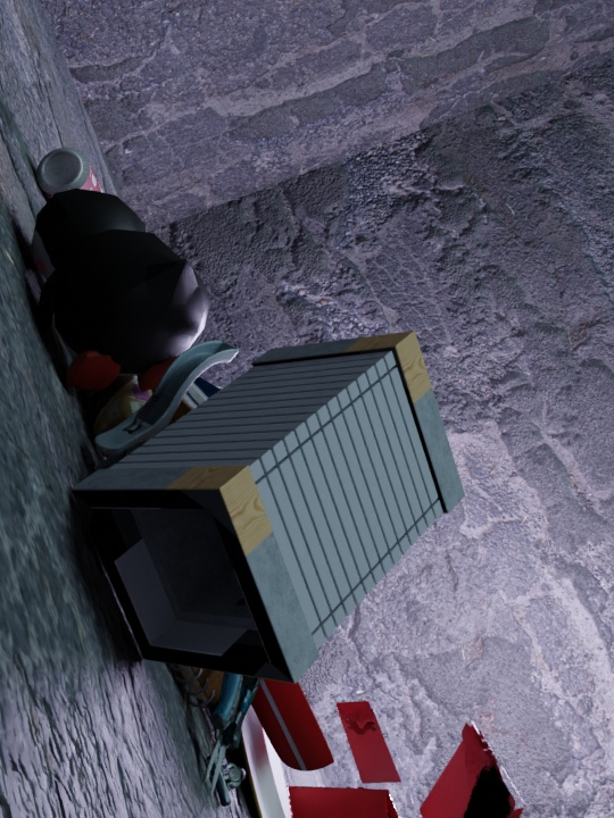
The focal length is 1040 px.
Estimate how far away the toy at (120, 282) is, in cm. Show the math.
Endpoints: (115, 196), (115, 373)
True size ≈ 15.4 cm
Size in the image = 373 - 196 = 177 px
Depth = focal length * true size / size in the image = 1040 * 15.4 / 177 = 90.5 cm
